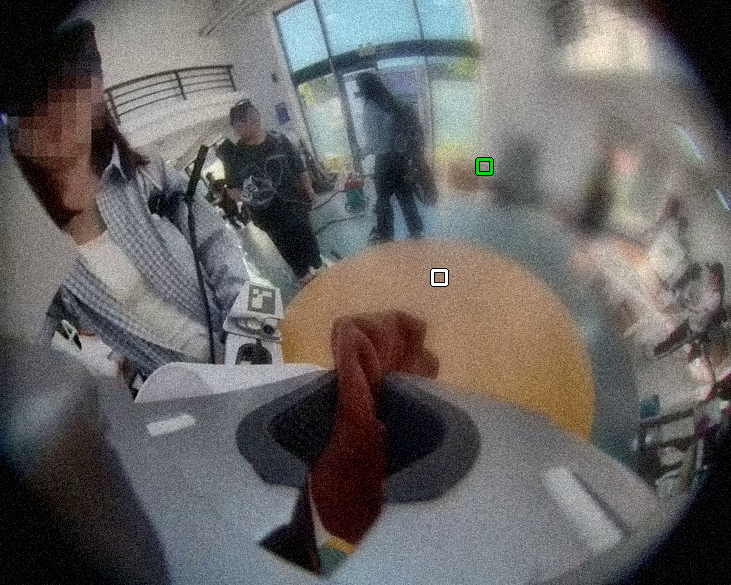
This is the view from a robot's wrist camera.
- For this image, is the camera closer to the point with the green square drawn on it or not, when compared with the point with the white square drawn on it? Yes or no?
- No
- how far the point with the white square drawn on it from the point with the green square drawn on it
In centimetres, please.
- 344.4 cm
